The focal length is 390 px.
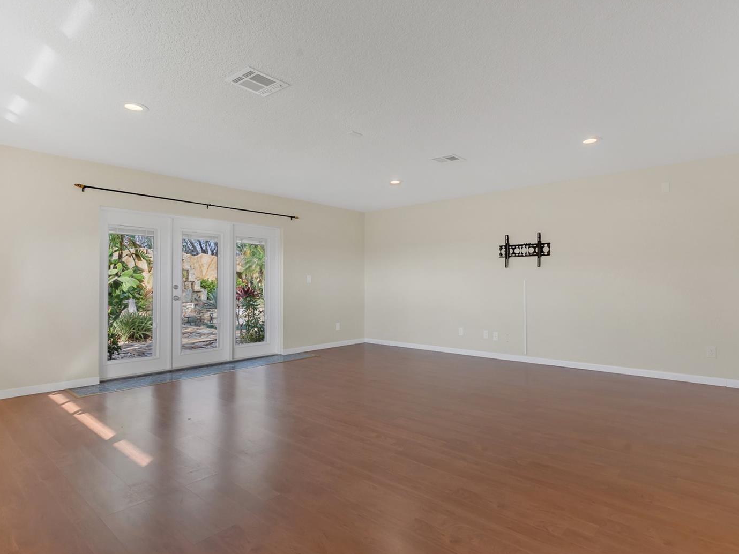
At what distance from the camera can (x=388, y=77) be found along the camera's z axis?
2811 mm

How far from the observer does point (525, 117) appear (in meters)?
3.40

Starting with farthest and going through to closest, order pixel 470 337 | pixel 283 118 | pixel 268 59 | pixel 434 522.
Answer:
1. pixel 470 337
2. pixel 283 118
3. pixel 268 59
4. pixel 434 522

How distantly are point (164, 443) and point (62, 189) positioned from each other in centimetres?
348

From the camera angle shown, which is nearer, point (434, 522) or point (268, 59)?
point (434, 522)

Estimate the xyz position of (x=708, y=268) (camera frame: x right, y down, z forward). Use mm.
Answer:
(4007, -98, 4409)

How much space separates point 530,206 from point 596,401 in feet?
10.2

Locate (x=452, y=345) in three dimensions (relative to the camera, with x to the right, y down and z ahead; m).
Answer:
(1.46, 1.20, 6.80)

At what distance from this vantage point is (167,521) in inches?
79.0

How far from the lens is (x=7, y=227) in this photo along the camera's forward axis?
4.39 metres

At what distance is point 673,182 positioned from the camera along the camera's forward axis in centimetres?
464

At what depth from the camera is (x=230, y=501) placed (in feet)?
7.15

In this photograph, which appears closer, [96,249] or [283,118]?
[283,118]

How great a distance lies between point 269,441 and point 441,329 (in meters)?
4.46

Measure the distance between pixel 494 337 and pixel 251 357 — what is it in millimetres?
3972

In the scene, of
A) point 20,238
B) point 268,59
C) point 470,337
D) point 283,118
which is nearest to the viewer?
point 268,59

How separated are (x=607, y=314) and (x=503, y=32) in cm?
420

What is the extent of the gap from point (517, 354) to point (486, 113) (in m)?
3.92

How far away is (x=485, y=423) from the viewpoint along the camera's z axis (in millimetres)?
3329

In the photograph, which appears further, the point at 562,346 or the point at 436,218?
the point at 436,218

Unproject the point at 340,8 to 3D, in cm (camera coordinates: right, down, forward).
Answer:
(-15, -145, 213)

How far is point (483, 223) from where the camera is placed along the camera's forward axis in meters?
6.43

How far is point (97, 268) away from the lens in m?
4.95
